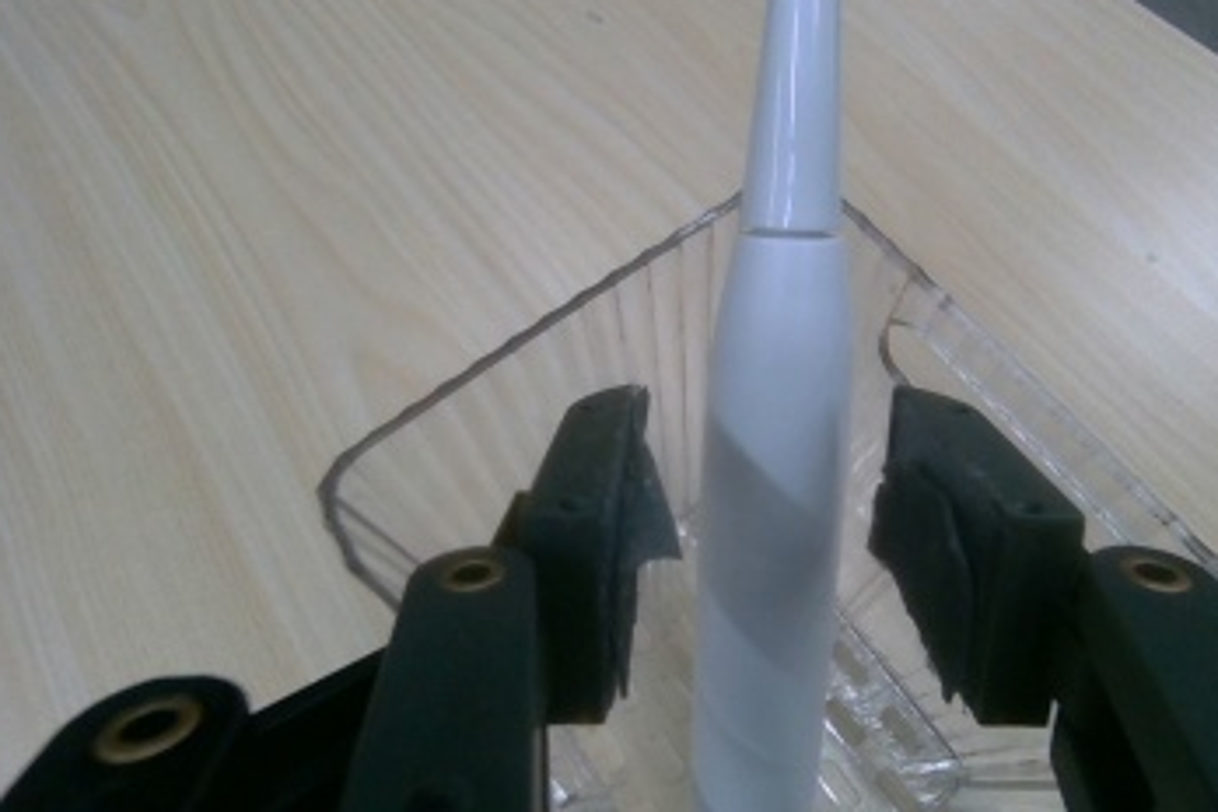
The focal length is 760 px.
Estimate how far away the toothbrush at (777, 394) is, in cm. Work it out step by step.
Physical size ≈ 1.7 cm
Edge pixels: (712, 390), (848, 400)
Size in the image = √((848 - 712)² + (400 - 390)²) = 136 px
Depth = focal length · physical size / size in the image = 760 · 1.7 / 136 = 9.5 cm
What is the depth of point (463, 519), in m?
0.129
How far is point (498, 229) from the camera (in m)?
0.264
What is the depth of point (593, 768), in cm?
18.4
